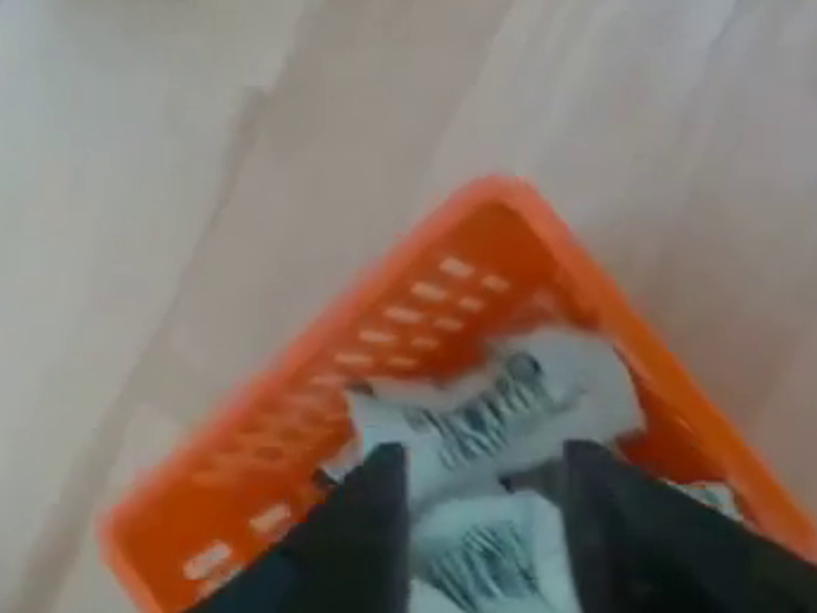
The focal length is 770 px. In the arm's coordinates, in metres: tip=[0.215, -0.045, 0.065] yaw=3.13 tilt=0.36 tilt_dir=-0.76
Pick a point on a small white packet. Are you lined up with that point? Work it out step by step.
Small white packet: pixel (483, 426)
Going straight down, the gripper lands at: (509, 418)
Gap right in the picture ≈ -0.005 m
Gap up in the picture ≈ -0.002 m
Picture right, in the arm's axes = (cos(yaw), sin(yaw)) = (cos(3.13), sin(3.13)) = (-1.000, 0.012)
Picture up, in the arm's axes = (-sin(yaw), cos(yaw)) = (-0.012, -1.000)
Move = gap right · picture right + gap up · picture up = -0.005 · (-1.000, 0.012) + (-0.002) · (-0.012, -1.000) = (0.005, 0.002) m
Goal = tip + move = (0.215, -0.045) + (0.005, 0.002) = (0.220, -0.043) m
Length of the move = √(0.005² + 0.002²) = 0.005 m
Lined up (within 0.02 m)? 0.005 < 0.02, so yes
